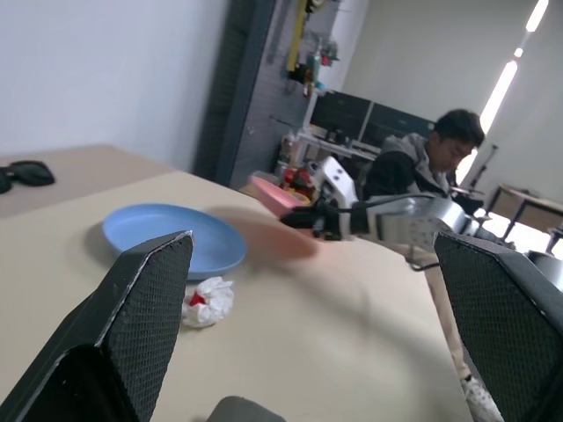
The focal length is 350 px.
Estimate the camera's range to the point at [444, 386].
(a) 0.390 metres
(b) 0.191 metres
(a) 0.390 metres
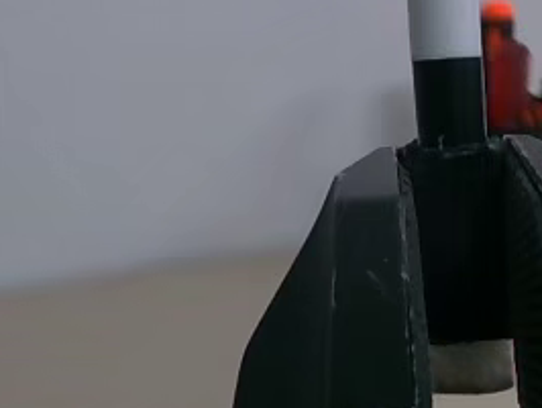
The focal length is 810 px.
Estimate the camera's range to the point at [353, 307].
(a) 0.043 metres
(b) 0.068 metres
(b) 0.068 metres
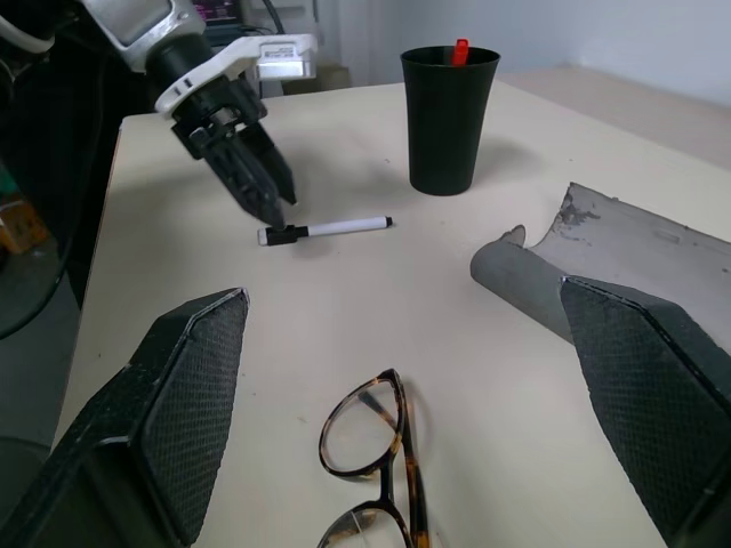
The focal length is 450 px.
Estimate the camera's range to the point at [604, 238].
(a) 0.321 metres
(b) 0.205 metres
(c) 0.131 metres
(a) 0.321 metres
